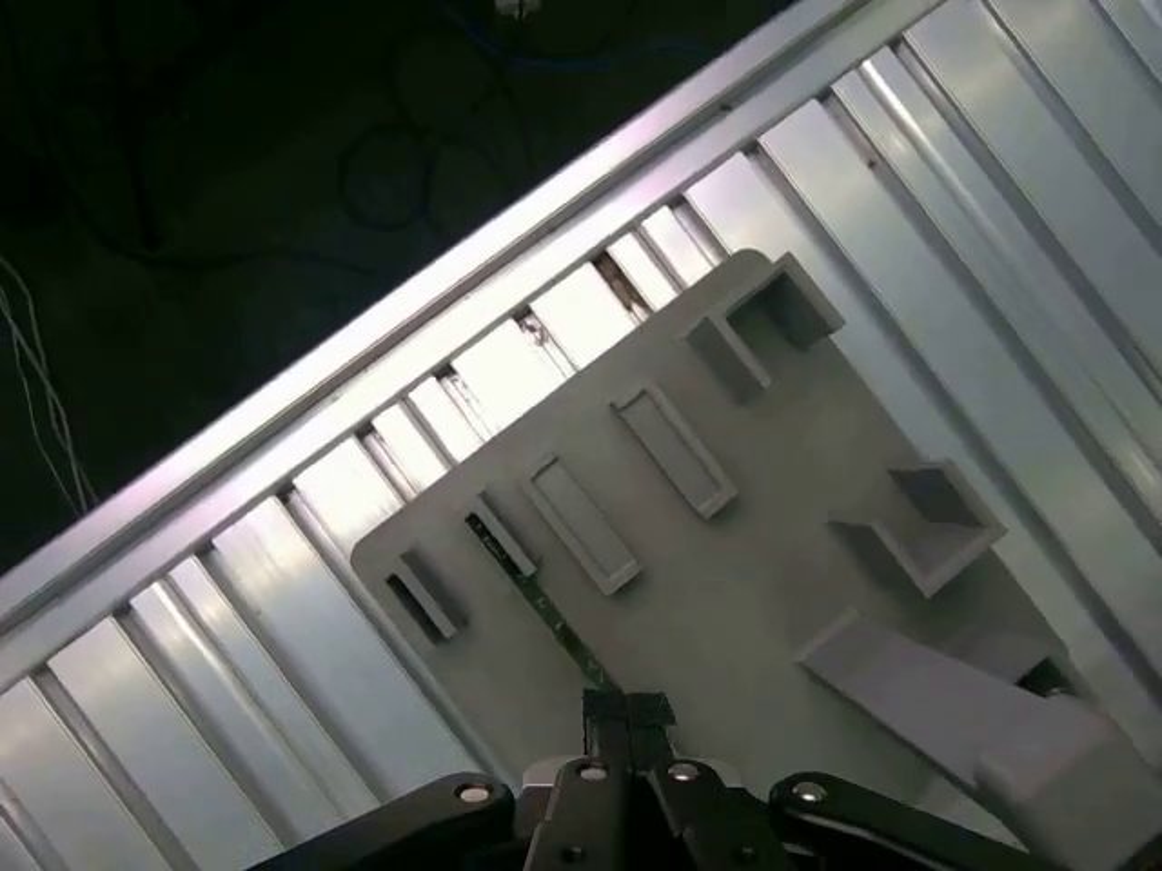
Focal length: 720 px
How long do you think the small grey slot block at x=558, y=498 is? Reply in plain English.
=> I'd say 5.5cm.
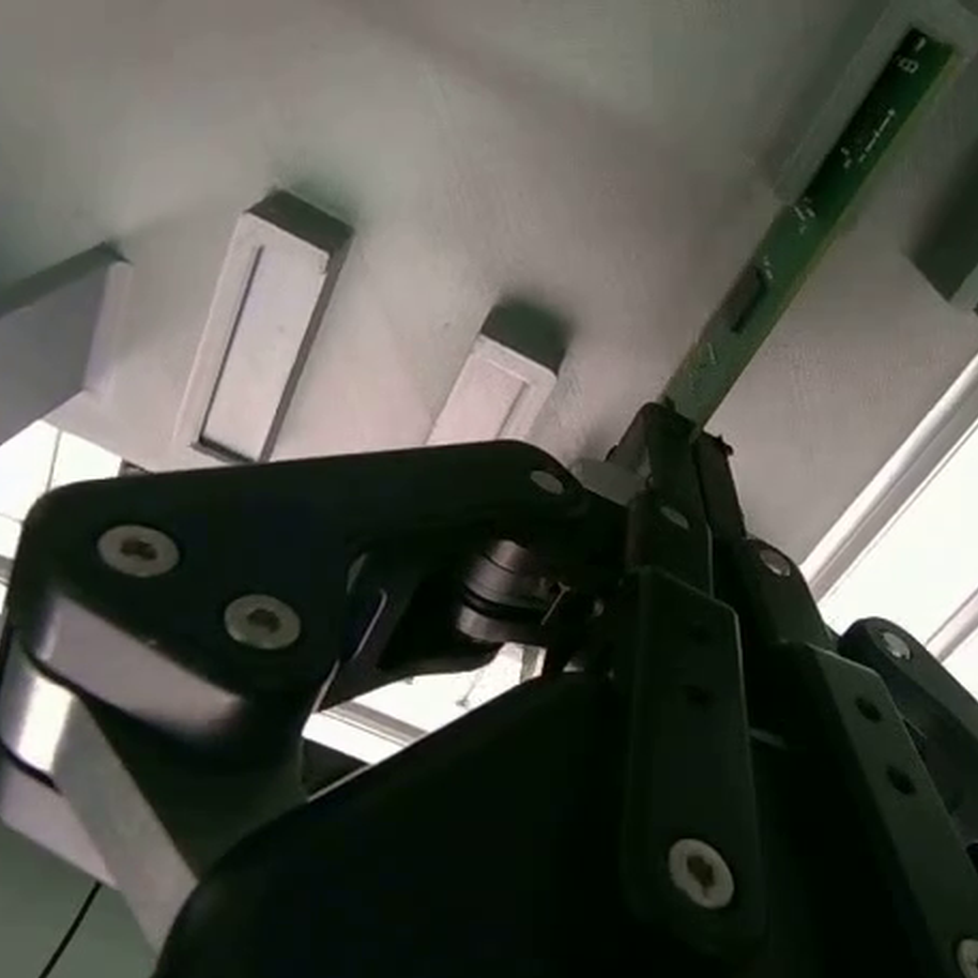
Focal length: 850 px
How long do you think the green strip is? Reply in plain English.
=> I'd say 7.4cm.
